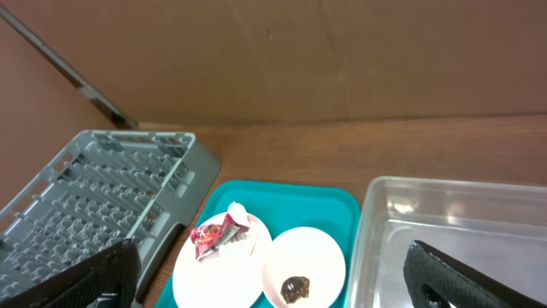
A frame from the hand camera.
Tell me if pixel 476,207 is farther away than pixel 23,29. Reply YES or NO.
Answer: NO
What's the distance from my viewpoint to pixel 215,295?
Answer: 444 millimetres
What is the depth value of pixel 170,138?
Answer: 639 millimetres
